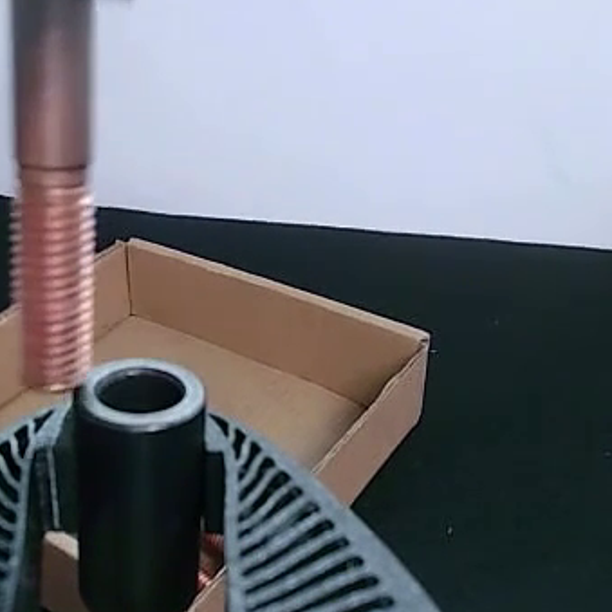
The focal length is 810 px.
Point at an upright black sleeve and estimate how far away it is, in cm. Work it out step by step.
Location: (136, 499)
Edges: (76, 493), (204, 493)
Span in pixels = 204 - 76 = 128 px
Physical span ~ 1.9 cm
Distance = focal length * physical span / span in pixels = 810 * 1.9 / 128 = 12.0 cm
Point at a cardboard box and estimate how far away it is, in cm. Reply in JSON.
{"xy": [313, 336], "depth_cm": 38.9}
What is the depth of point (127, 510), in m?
0.12
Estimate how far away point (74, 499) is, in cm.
12.1
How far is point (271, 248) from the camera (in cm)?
52.4
